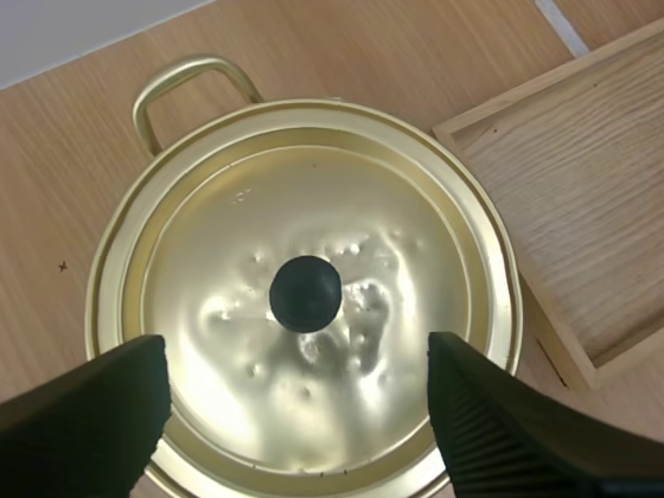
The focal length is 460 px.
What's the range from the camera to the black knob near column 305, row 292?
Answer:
15.7 cm
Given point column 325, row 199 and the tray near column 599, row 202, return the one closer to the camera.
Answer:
point column 325, row 199
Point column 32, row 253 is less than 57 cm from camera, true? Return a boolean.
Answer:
true
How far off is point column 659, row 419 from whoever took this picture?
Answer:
24.8 cm
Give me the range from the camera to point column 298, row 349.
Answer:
17.6 cm
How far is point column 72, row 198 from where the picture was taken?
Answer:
26.4 cm
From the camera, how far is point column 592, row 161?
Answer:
26.8 cm
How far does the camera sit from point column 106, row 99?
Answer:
27.7 cm
